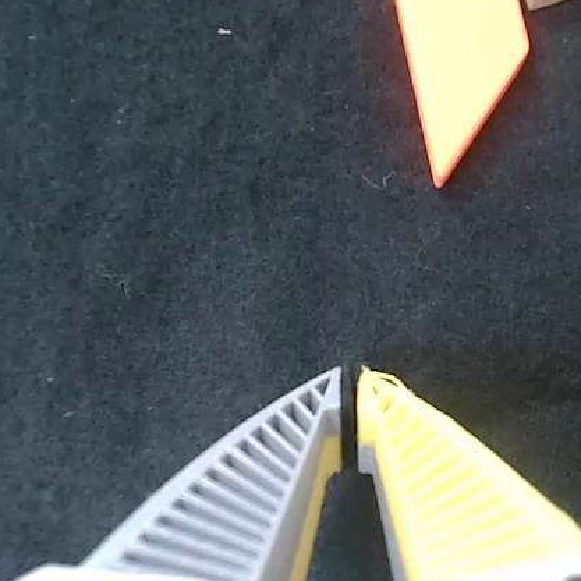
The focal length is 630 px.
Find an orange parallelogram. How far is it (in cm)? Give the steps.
Location: (459, 56)
Edge pixels: (412, 76), (529, 52)
Apparent size = sqrt((529 - 412)^2 + (76 - 52)^2) = 119 px
Real size ≈ 2.4 cm
Distance = focal length * real size / apparent size = 630 * 2.4 / 119 = 12.7 cm
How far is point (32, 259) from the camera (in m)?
0.139
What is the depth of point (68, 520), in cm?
13.3
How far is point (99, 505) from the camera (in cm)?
13.3
